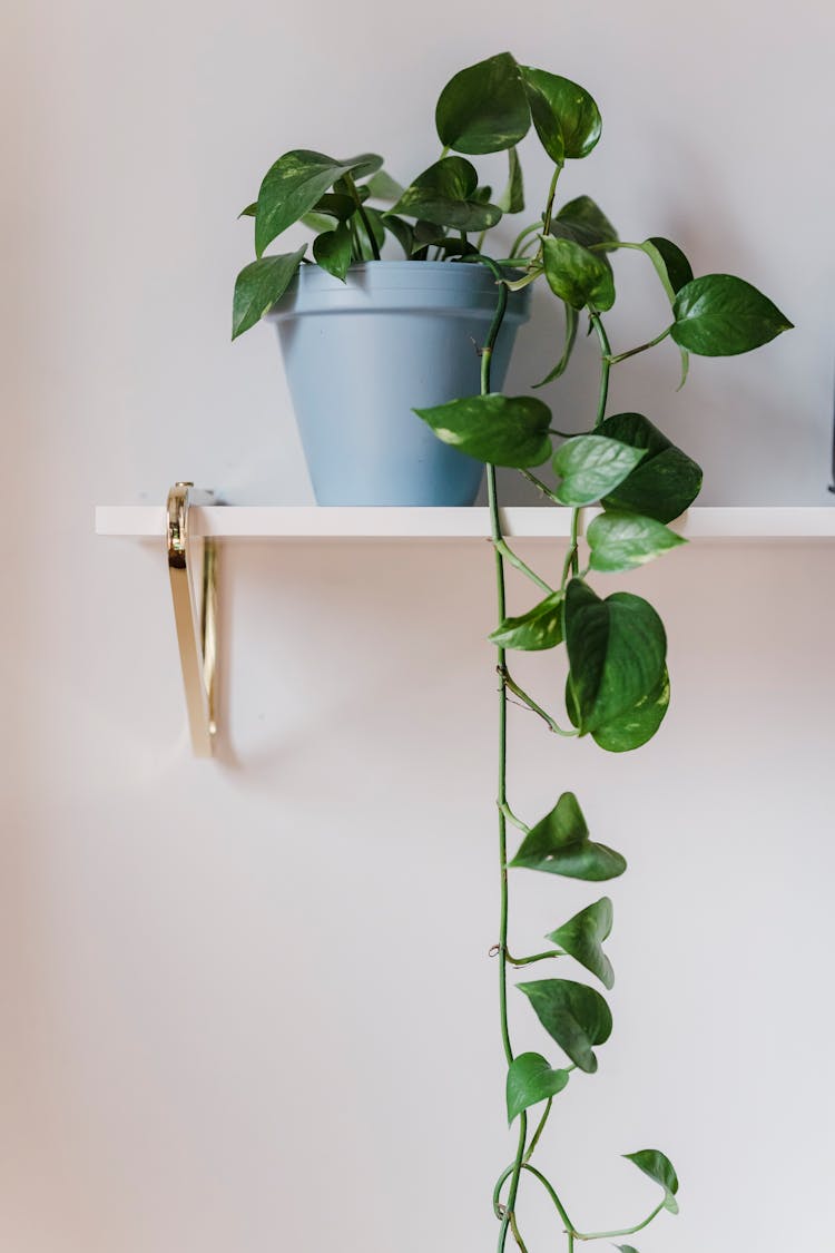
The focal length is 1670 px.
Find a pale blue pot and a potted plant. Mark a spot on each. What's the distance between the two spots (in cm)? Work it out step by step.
Pale blue pot: pixel (389, 377), depth: about 100.4 cm
Potted plant: pixel (577, 482), depth: about 92.0 cm
Offset in the image plane: about 12.7 cm
Depth offset = 100.4 - 92.0 = 8.4 cm
Straight-line distance = sqrt(offset in the image plane^2 + depth offset^2) = sqrt(12.7^2 + 8.4^2) = 15.2 cm
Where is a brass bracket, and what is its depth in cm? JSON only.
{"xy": [194, 620], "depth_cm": 106.3}
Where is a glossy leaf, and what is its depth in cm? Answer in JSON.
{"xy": [611, 653], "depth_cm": 89.8}
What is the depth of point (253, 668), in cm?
116.5
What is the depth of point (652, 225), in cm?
115.1
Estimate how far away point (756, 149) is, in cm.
115.5
